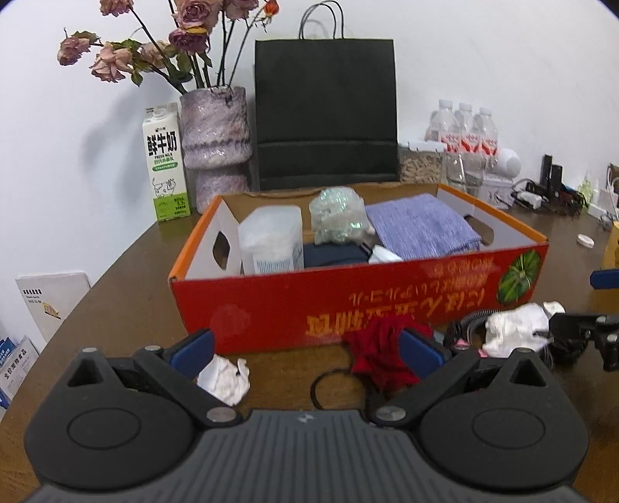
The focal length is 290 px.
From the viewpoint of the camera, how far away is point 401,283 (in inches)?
7.57

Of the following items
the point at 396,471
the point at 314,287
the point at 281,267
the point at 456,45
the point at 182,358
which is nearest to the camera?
the point at 396,471

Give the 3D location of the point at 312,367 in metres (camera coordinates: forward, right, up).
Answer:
(0.197, 0.003, -0.078)

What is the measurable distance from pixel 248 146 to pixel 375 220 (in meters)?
0.312

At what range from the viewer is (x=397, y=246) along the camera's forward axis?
0.927 feet

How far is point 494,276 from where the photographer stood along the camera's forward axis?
20.5 cm

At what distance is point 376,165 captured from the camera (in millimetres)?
504

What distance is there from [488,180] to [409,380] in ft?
1.737

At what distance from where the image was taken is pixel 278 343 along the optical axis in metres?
0.205

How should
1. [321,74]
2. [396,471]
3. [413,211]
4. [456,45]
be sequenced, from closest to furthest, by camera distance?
[396,471]
[413,211]
[321,74]
[456,45]

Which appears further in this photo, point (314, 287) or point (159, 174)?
point (159, 174)

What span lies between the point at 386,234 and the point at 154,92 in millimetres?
586

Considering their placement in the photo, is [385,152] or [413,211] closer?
[413,211]

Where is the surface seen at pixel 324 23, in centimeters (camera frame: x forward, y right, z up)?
(46.5, 3.7, 50.3)

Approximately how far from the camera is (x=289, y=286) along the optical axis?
0.593 ft

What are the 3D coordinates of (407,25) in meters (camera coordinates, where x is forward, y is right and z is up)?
(0.466, 0.227, 0.530)

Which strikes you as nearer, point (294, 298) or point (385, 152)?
point (294, 298)

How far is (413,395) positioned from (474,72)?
2.541 ft

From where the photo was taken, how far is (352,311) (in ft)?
0.650

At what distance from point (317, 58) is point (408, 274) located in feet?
1.425

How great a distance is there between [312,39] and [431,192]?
1.121 feet

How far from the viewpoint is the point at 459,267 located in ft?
0.635

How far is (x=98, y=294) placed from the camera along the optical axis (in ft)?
0.955
